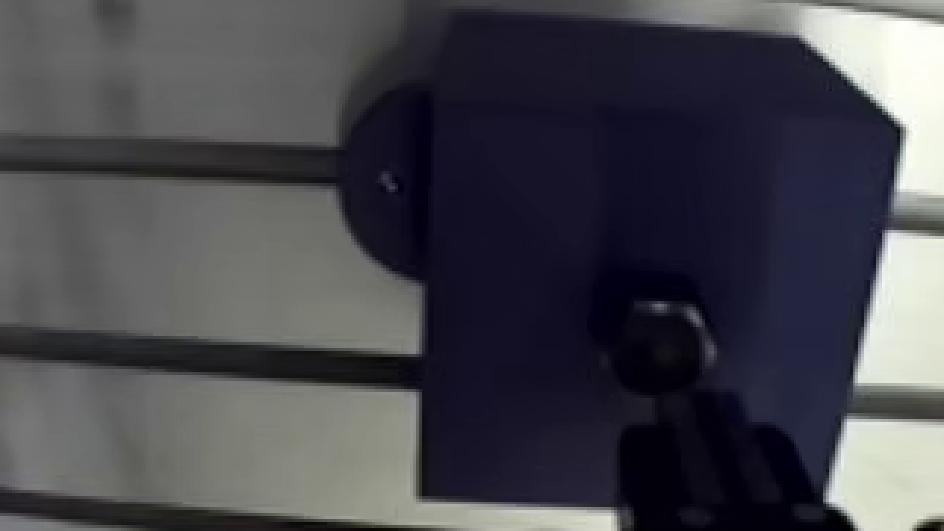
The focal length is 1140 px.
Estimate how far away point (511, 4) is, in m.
0.228
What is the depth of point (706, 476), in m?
0.150
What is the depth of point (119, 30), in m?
0.232
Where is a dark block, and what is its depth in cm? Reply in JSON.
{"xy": [668, 151], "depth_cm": 17.1}
